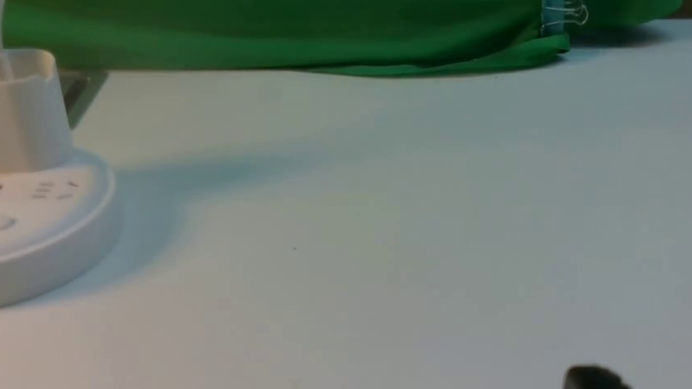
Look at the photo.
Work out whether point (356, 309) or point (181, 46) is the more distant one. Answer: Comparing point (356, 309) with point (181, 46), the object at greater depth is point (181, 46).
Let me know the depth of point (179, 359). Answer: Point (179, 359) is at a depth of 34.2 cm.
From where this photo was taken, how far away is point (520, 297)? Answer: Point (520, 297) has a depth from the camera of 37.0 cm.
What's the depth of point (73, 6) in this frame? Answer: The depth of point (73, 6) is 65.5 cm.
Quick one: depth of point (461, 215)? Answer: Point (461, 215) lies at roughly 44.2 cm from the camera.
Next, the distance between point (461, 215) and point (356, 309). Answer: The segment joining point (461, 215) and point (356, 309) has a length of 10.8 cm.
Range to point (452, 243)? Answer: In camera coordinates, point (452, 243) has a depth of 41.5 cm.
